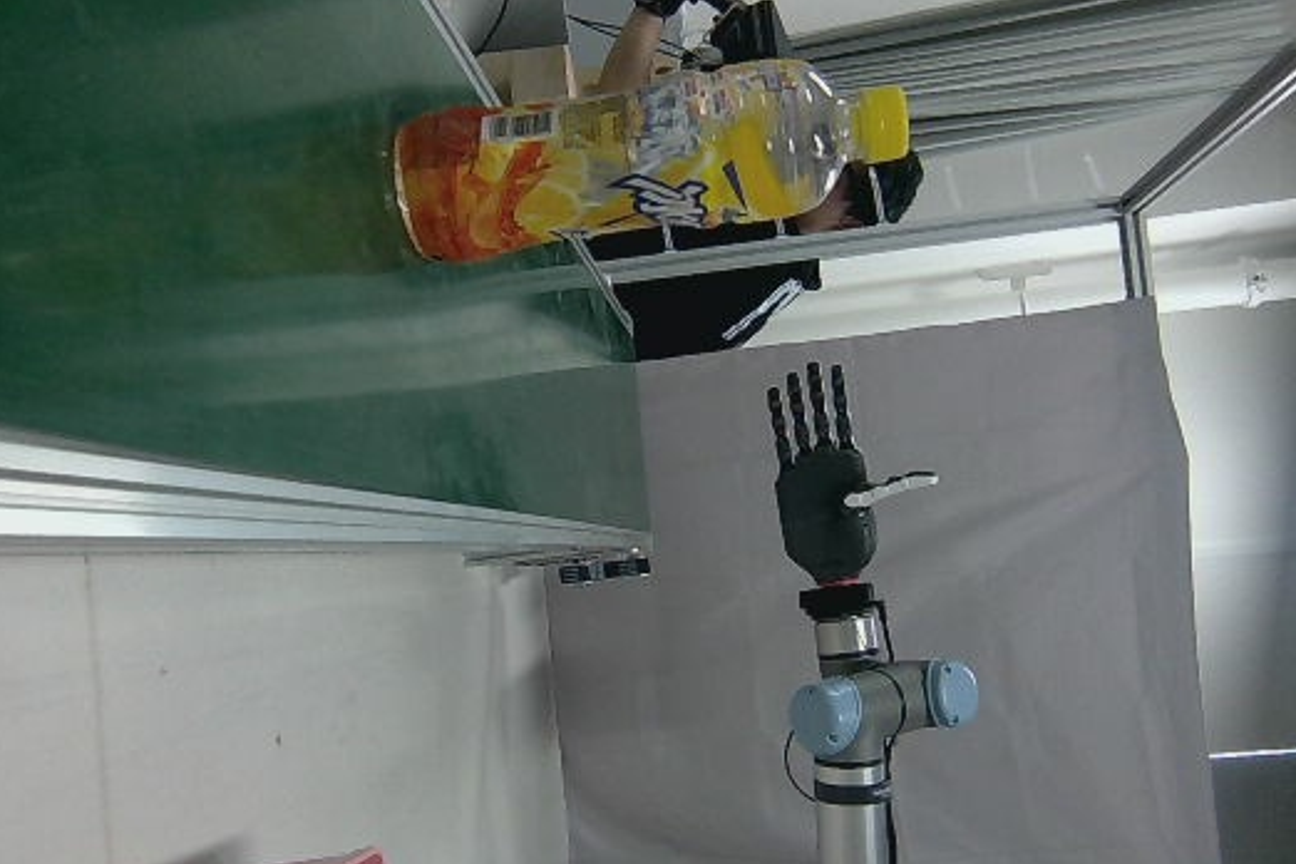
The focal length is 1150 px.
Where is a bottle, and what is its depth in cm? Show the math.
Pixel: (751, 142)
Edge pixels: (643, 88), (661, 221)
Apparent size = √((661 - 643)² + (221 - 88)²) = 134 px
Physical size ≈ 5.7 cm
Distance = focal length × physical size / apparent size = 1150 × 5.7 / 134 = 48.9 cm
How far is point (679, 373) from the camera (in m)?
1.719
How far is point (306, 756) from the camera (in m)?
0.823
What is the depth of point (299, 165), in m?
0.381
